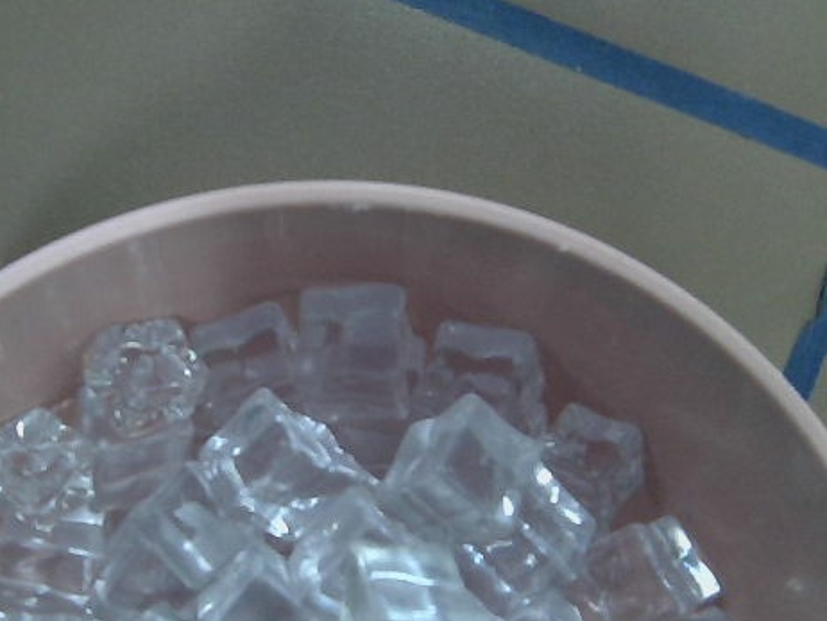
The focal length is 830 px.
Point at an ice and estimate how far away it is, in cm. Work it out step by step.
Location: (493, 364)
Opposite edges: (426, 367), (543, 384)
Span in pixels = √((543 - 426)² + (384 - 367)²) = 118 px
True span ≈ 2.6 cm
Depth = focal length × true span / span in pixels = 830 × 2.6 / 118 = 18.3 cm
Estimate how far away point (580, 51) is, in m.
0.220
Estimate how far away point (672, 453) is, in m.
0.172
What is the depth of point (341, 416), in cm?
17.8
